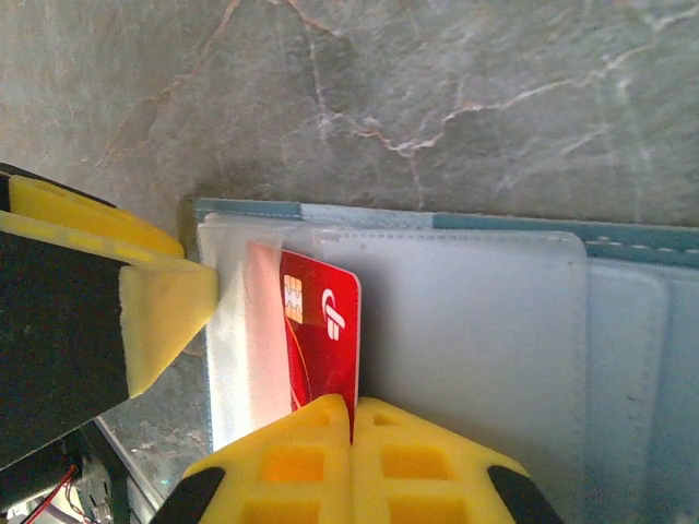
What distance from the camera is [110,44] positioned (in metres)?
0.186

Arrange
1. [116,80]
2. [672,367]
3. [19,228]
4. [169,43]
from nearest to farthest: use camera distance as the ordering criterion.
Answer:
1. [672,367]
2. [19,228]
3. [169,43]
4. [116,80]

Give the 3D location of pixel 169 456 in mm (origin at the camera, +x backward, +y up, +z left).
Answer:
(-216, -101, 94)

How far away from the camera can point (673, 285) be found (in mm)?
62

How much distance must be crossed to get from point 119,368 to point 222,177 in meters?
0.066

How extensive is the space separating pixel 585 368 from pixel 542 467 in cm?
2.2

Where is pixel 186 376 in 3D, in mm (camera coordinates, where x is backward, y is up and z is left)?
(-186, -52, 73)

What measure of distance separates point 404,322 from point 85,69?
0.216 metres

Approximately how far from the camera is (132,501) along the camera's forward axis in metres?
0.280

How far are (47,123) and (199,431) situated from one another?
8.90 inches

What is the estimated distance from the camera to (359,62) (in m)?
0.095

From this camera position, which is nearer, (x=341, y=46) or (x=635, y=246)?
(x=635, y=246)

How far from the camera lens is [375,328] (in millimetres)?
100

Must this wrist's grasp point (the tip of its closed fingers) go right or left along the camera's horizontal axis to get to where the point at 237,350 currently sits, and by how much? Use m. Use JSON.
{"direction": "left", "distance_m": 0.040}

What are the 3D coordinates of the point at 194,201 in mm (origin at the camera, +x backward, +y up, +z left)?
(-155, 21, 58)

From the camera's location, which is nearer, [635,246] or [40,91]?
[635,246]

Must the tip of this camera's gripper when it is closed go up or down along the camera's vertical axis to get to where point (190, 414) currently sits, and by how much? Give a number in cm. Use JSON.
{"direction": "down", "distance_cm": 3.4}

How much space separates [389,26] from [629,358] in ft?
0.251

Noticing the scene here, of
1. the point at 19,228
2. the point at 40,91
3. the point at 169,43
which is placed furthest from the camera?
the point at 40,91

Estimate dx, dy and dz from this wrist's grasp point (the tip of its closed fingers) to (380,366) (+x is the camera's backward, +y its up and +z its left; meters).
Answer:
(-0.007, 0.010, -0.006)

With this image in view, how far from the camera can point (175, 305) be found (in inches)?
4.56

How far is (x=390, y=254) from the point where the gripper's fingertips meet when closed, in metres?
0.037

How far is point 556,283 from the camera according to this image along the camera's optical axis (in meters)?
0.072

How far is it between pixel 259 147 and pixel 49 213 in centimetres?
8.0

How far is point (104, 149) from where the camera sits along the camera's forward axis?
0.211 metres

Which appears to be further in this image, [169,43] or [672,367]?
[169,43]

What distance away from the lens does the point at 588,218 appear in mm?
68
